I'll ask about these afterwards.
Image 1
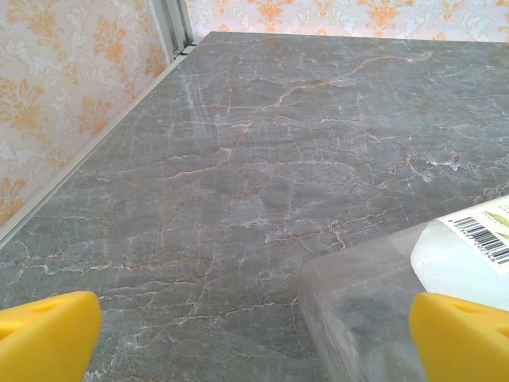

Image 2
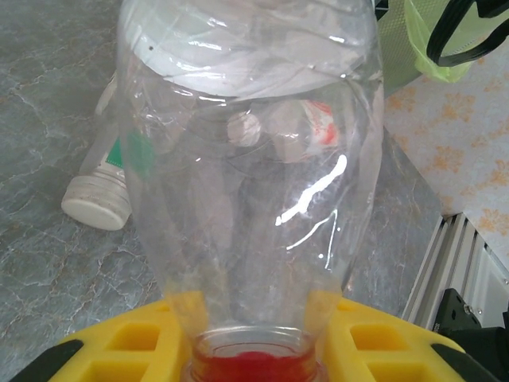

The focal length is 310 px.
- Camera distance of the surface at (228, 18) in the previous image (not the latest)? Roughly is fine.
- 44 cm.
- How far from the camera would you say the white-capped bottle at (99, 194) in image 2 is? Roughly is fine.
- 19 cm.
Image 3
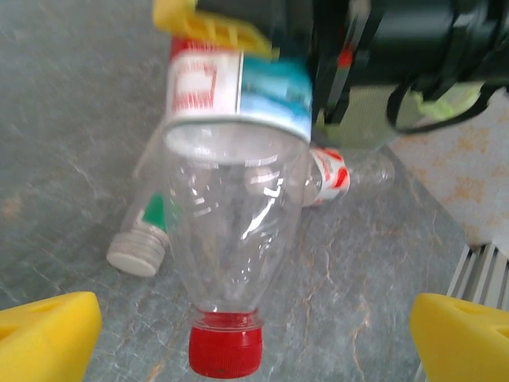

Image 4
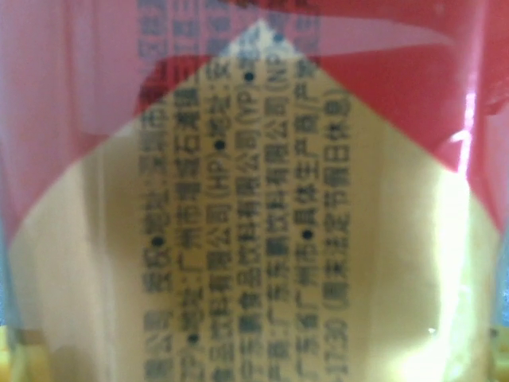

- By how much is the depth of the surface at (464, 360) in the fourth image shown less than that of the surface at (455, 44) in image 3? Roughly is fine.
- 8 cm.
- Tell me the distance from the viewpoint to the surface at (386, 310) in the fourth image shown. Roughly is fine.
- 6 cm.
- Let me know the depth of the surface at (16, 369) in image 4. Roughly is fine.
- 6 cm.
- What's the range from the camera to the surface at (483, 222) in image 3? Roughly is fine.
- 57 cm.
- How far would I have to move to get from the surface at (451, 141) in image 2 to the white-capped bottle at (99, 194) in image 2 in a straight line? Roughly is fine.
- 59 cm.
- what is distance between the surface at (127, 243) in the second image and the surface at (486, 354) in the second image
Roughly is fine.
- 37 cm.
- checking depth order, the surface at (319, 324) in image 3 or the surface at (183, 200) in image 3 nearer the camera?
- The surface at (183, 200) in image 3.
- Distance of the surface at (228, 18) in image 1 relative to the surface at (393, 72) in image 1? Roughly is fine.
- 25 cm.
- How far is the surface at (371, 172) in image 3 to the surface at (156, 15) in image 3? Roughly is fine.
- 33 cm.
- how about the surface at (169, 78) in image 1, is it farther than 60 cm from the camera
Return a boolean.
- False
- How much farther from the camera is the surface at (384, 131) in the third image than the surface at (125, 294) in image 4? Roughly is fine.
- 38 cm.
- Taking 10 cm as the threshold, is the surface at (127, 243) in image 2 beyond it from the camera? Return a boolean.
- True
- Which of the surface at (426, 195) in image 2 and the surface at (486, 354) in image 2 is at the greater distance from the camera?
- The surface at (426, 195) in image 2.
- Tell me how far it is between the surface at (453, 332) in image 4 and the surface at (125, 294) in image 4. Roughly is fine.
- 6 cm.
